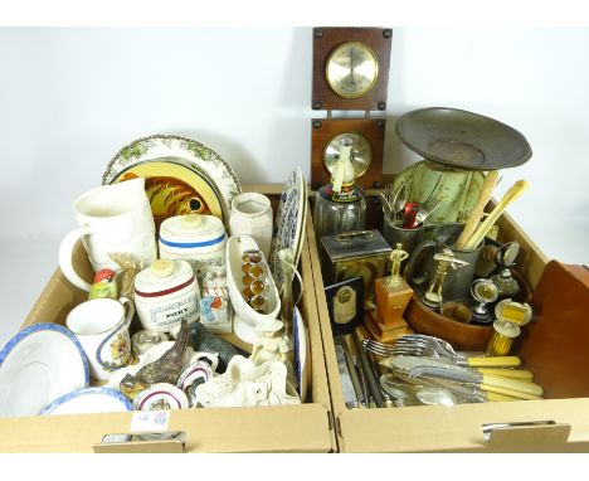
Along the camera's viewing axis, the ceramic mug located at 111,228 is 973 mm out.
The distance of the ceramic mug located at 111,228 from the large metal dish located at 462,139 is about 612 mm.
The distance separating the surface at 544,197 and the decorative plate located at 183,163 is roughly 753 mm.
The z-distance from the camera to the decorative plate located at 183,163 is 1084 mm.
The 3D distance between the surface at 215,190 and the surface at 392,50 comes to 402 mm.
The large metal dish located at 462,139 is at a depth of 1058 mm.
